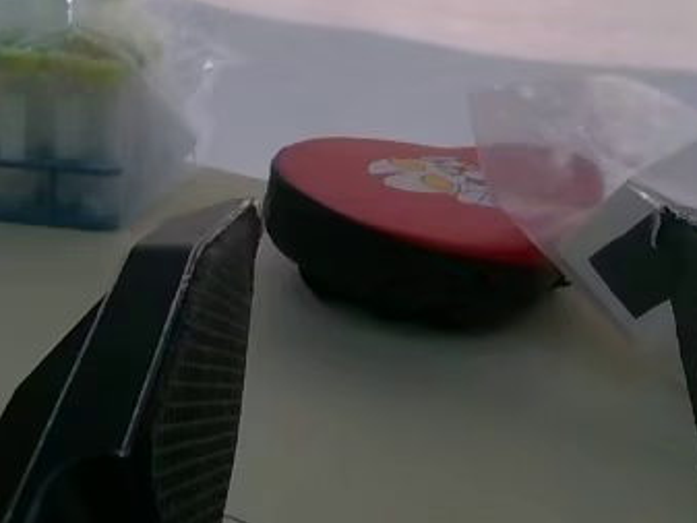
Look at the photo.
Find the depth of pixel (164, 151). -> 61.9 centimetres
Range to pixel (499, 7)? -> 76.5 centimetres
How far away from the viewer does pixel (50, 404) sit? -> 6.6 centimetres
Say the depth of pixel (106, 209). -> 57.4 centimetres
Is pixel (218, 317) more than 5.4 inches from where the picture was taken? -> no
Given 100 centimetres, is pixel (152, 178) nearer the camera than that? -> yes
